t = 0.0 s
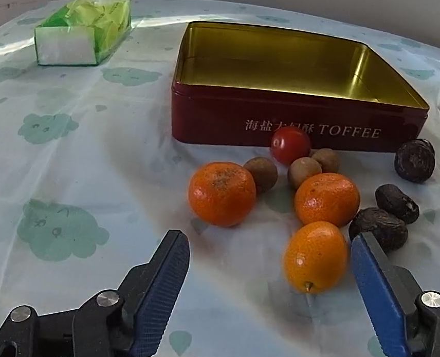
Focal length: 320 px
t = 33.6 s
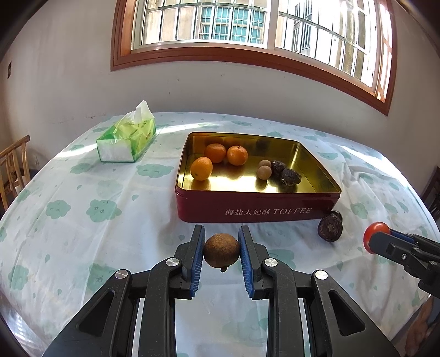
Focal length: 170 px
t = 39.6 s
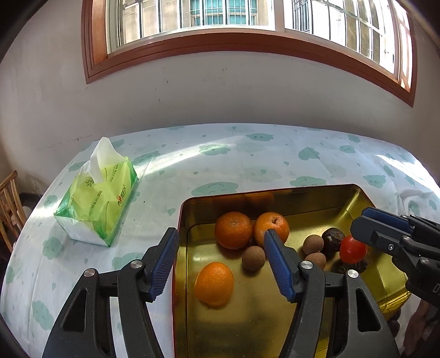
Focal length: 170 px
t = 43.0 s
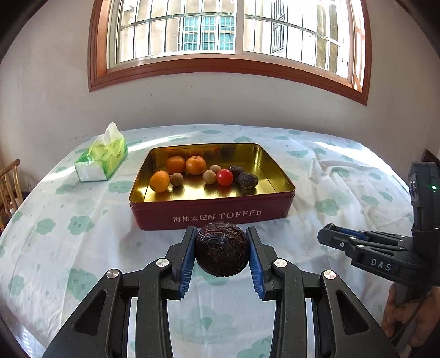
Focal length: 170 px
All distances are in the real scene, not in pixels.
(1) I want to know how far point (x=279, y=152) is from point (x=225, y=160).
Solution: I'd say 18cm.
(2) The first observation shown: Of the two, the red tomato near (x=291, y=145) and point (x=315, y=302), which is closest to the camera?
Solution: Point (x=315, y=302) is in front.
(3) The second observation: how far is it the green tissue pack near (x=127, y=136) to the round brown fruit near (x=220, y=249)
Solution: Close to 29cm.
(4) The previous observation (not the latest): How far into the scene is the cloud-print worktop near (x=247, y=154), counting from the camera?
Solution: Somewhere near 33cm.
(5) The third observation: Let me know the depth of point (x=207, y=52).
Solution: Its depth is about 41cm.
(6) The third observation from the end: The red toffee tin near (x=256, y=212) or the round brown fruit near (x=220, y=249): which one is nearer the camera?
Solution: Should be the round brown fruit.
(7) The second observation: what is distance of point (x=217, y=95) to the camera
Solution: That's 66cm.
